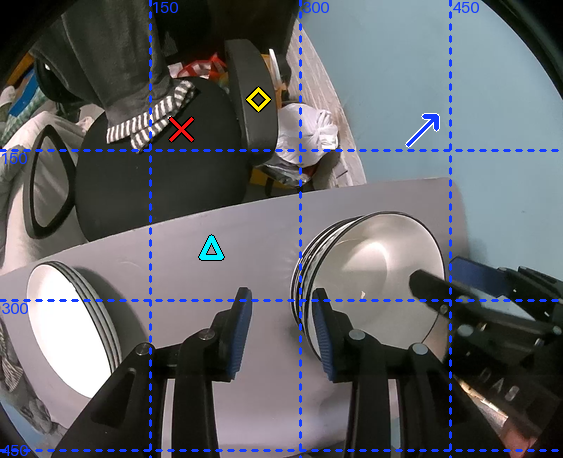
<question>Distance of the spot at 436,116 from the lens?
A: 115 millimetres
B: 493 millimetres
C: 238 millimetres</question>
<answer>C</answer>
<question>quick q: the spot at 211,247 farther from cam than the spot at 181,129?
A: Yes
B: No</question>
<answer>B</answer>
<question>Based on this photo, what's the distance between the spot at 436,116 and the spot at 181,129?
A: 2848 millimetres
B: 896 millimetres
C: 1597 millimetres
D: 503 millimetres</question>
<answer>D</answer>
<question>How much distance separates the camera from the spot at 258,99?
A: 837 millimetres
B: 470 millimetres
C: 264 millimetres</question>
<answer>C</answer>
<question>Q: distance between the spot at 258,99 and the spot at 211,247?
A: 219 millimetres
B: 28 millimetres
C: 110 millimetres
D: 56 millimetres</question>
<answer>A</answer>
